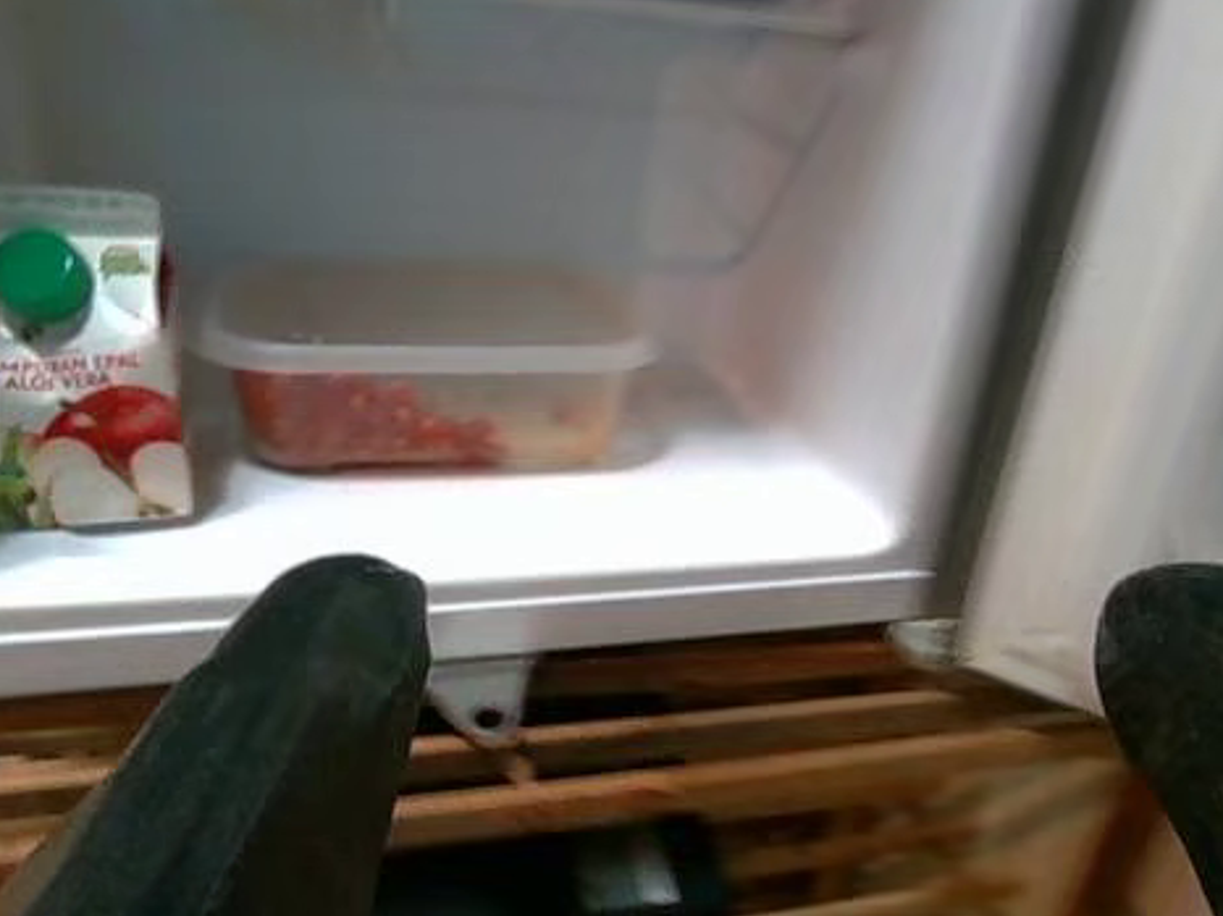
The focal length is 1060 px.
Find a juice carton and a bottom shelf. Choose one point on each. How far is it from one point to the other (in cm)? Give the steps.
Juice carton: pixel (51, 363), depth ≈ 32.8 cm
Bottom shelf: pixel (502, 552), depth ≈ 39.1 cm
Offset in the image plane ≈ 14.3 cm
Depth offset = 39.1 - 32.8 = 6.3 cm
Distance = sqrt(offset in the image plane^2 + depth offset^2) = sqrt(14.3^2 + 6.3^2) = 15.6 cm
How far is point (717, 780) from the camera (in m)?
0.363
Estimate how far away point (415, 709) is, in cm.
9.7
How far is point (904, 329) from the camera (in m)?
0.414
